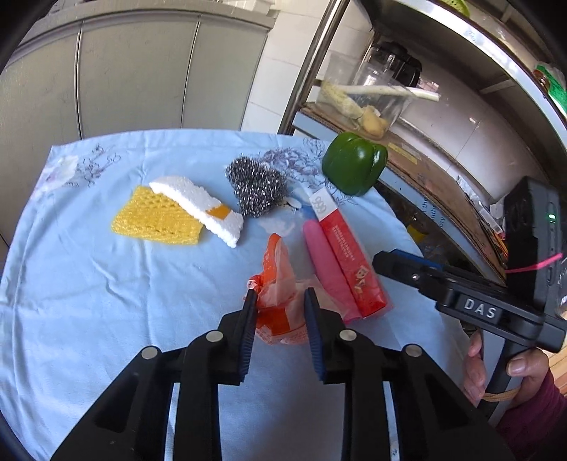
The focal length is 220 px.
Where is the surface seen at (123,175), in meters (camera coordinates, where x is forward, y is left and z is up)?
(0.194, 0.182, 0.075)

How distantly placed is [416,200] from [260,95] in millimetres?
847

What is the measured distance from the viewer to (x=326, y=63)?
0.38 metres

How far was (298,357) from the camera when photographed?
0.468 feet

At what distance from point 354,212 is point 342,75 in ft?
1.21

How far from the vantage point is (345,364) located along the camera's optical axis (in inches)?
2.58

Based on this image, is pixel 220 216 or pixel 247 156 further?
pixel 247 156

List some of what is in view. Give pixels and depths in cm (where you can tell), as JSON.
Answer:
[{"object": "yellow foam net", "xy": [155, 220]}, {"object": "crumpled orange plastic bag", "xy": [276, 279], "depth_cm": 11.9}, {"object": "light blue tablecloth", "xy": [88, 283]}, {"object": "pink tube", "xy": [326, 269], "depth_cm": 18.1}, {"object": "steel scourer", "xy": [256, 187], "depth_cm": 20.5}, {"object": "green pepper", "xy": [354, 163], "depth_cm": 26.3}]

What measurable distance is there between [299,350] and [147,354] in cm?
11.3

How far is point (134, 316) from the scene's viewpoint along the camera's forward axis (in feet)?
0.40

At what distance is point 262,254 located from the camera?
195mm

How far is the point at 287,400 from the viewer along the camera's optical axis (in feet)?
0.39

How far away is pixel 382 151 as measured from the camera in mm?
259

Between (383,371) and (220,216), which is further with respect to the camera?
(220,216)

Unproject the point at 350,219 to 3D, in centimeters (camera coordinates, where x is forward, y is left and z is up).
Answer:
(26.9, -8.8, 2.6)

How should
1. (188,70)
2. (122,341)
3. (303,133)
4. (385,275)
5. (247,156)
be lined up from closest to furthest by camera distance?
(122,341) → (385,275) → (247,156) → (303,133) → (188,70)

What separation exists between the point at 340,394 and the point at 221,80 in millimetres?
987

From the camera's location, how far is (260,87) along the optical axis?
2.731ft
